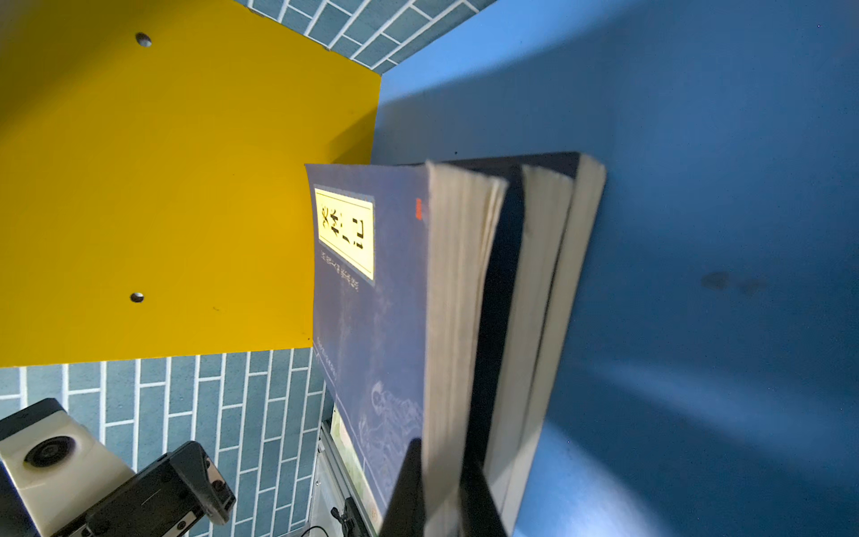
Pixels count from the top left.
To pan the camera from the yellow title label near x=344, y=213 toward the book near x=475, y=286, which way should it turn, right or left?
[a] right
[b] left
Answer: a
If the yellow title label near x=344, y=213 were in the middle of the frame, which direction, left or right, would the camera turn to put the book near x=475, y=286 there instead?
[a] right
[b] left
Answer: a
